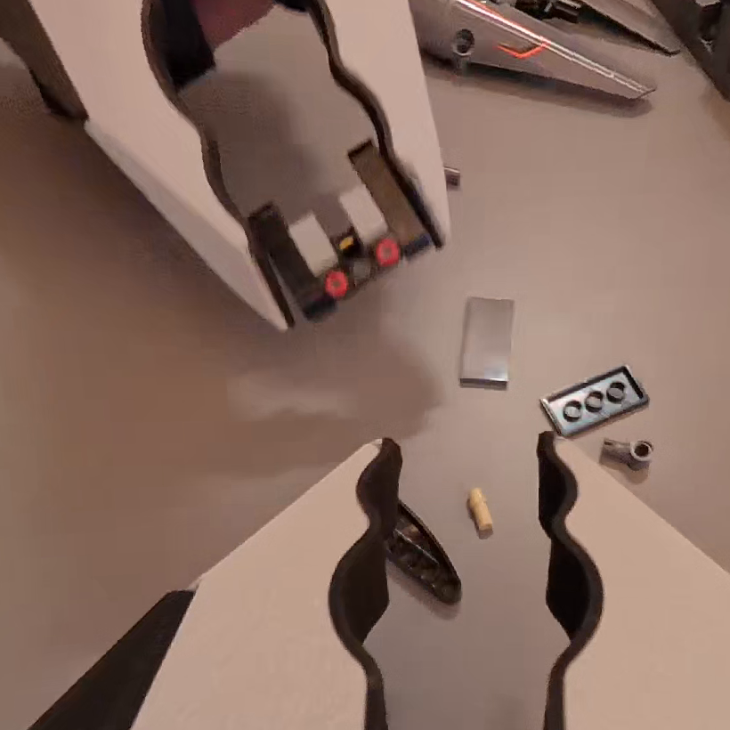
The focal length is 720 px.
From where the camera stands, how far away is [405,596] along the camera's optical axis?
20.4cm

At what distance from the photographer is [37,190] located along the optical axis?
31.1 cm

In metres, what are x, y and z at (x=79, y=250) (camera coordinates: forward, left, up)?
(0.292, 0.100, 0.036)

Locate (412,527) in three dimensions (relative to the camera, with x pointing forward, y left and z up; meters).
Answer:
(0.210, -0.015, -0.050)

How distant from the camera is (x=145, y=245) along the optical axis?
289mm

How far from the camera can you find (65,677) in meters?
0.21

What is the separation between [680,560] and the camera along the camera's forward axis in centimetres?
9.0

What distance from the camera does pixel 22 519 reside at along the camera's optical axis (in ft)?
0.78

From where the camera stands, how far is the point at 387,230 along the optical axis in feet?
0.67

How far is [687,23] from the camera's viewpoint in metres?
0.30

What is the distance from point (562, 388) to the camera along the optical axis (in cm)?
23.1
